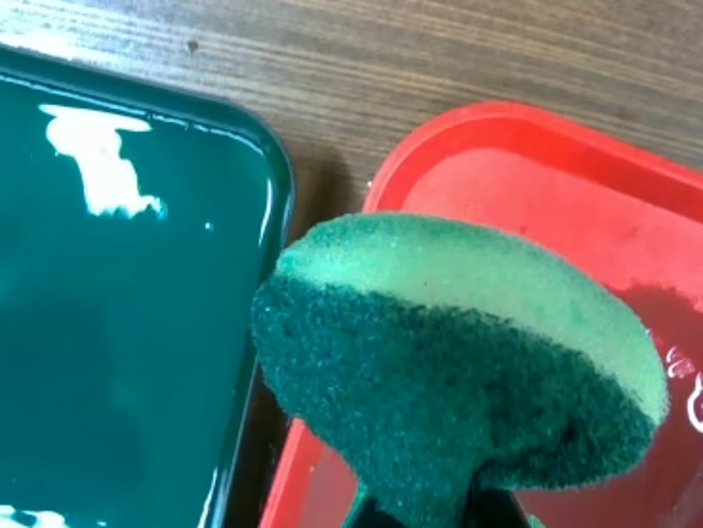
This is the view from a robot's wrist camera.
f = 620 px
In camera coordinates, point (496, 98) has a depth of 9 inches.
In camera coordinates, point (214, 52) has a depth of 9 inches.
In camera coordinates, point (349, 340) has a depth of 3 inches.
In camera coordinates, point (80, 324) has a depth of 9 inches.
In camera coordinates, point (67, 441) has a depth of 9 inches.
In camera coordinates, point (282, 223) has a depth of 9 inches.
